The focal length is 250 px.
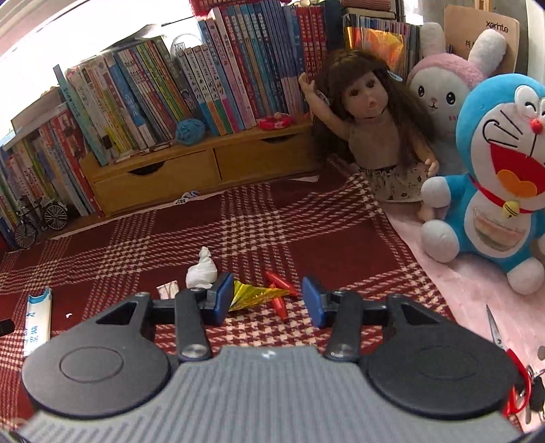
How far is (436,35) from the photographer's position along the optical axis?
0.926ft

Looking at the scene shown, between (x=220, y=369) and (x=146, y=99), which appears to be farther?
(x=146, y=99)

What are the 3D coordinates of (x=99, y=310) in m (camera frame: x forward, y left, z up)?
(0.259, 0.221, -0.123)

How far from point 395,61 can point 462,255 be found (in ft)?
1.064

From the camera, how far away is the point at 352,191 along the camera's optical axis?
33.3 cm

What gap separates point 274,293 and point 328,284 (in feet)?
0.204

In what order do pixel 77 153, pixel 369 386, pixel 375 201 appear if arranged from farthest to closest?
1. pixel 77 153
2. pixel 375 201
3. pixel 369 386

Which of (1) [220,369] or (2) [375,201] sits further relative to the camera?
(2) [375,201]

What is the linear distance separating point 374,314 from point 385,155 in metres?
0.316

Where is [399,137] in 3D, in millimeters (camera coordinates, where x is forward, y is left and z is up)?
(317, -185, 113)

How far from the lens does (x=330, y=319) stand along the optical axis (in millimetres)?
84

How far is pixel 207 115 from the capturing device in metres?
0.406

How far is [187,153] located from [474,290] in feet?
1.563

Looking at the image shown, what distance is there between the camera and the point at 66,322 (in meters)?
0.244

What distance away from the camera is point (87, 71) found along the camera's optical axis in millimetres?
331

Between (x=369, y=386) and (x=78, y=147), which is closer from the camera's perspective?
(x=369, y=386)

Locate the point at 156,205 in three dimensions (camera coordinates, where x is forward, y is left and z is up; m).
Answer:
(0.441, 0.211, 0.020)

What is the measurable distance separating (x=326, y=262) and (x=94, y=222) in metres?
0.458

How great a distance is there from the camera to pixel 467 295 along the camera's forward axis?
0.704ft

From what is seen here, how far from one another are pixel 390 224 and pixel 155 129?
1.463 ft

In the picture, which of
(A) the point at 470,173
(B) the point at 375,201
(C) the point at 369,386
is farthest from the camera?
(B) the point at 375,201

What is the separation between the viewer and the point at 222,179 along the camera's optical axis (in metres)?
0.451

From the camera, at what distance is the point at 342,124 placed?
35.0 centimetres
